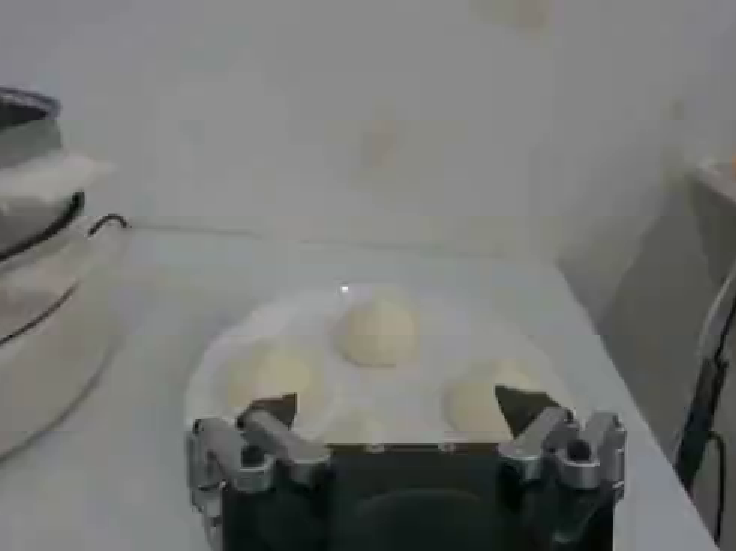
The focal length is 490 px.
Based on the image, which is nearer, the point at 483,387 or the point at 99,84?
the point at 483,387

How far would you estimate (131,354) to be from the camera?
1.512 ft

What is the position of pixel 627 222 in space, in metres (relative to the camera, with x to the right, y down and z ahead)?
(0.360, -0.074, 0.671)

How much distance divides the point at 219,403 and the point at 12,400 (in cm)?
13.6

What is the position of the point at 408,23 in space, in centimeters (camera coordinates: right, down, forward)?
(4.8, -30.1, 58.3)

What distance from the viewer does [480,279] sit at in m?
0.60

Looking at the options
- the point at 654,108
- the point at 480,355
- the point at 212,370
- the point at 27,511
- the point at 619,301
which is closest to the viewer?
the point at 27,511

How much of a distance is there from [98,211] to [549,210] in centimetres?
64.3

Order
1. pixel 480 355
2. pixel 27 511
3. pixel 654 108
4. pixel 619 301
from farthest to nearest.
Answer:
pixel 619 301
pixel 654 108
pixel 480 355
pixel 27 511

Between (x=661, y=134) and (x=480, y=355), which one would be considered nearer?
(x=480, y=355)

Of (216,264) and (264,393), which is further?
(216,264)

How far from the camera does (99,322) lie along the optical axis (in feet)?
1.32

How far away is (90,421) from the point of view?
1.268 ft

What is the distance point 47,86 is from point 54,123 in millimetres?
379

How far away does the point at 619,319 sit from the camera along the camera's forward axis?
0.74 metres

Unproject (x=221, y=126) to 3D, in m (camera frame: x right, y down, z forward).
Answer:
(-0.193, -0.196, 0.648)

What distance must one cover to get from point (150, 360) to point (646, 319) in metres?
0.68

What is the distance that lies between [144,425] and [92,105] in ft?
1.53

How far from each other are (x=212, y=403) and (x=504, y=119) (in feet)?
1.60

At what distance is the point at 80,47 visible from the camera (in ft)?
2.01

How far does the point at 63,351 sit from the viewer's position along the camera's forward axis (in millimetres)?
357

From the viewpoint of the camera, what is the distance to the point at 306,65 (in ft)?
2.00

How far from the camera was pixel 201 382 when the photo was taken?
0.39 metres
